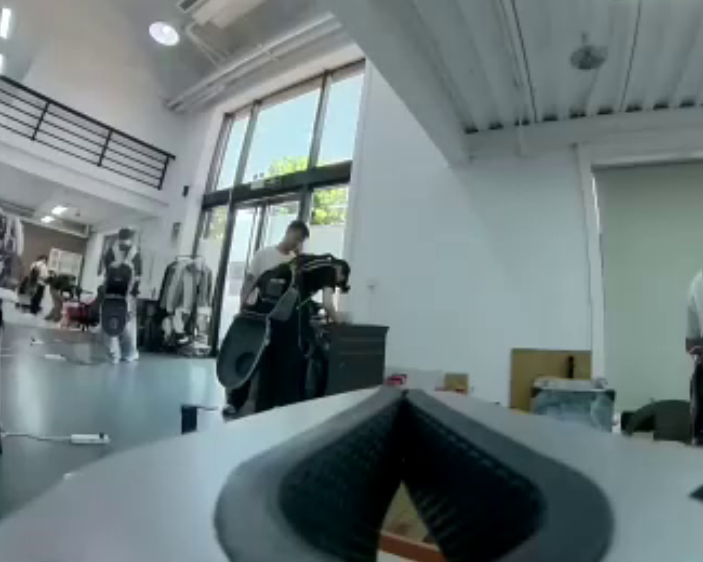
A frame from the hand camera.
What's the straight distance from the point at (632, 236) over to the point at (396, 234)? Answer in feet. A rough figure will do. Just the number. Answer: 7
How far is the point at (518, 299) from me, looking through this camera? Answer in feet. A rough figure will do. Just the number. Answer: 8
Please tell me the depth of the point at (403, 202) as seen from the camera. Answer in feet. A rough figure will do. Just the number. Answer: 10
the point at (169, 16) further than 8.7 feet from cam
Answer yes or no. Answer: Yes
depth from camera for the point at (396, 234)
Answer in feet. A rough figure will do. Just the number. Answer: 10
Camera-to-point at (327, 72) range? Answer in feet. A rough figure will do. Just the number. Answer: 15
